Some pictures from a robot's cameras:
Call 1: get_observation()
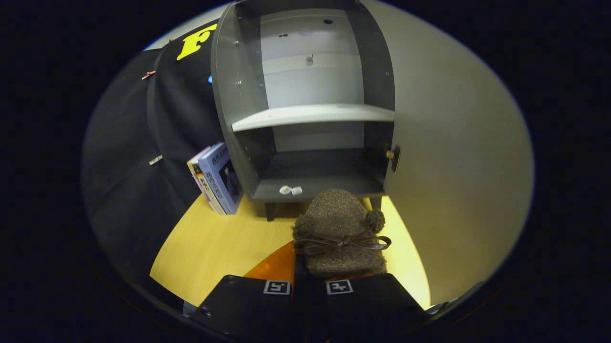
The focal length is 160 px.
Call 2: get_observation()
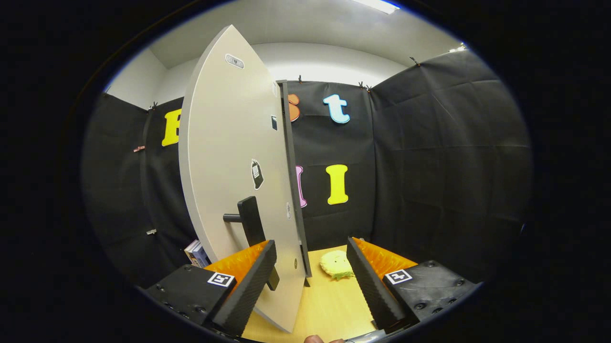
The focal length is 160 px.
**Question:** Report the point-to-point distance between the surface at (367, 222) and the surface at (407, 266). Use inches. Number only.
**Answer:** 46.5

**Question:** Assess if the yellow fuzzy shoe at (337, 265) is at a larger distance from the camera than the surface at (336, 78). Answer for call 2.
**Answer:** no

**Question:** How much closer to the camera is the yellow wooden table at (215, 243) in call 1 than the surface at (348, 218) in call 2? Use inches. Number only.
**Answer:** 28.4

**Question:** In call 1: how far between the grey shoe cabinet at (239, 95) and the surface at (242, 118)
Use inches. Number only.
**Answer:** 2.6

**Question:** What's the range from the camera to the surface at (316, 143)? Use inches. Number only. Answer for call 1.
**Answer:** 23.3

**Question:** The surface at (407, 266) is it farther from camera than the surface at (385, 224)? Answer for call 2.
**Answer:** no

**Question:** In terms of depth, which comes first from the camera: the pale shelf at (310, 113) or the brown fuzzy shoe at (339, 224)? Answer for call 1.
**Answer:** brown fuzzy shoe

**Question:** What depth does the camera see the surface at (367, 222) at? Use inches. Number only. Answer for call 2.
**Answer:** 44.7

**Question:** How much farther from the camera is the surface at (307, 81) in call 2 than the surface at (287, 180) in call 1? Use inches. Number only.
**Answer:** 20.9

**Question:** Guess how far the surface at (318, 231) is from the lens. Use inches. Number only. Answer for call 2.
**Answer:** 41.8

